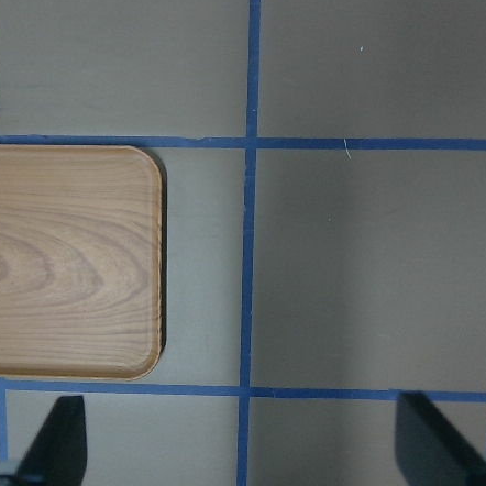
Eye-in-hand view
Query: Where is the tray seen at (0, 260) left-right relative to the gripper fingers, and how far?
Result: From here, 0.20 metres to the left.
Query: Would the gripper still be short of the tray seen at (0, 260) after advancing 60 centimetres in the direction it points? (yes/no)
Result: No
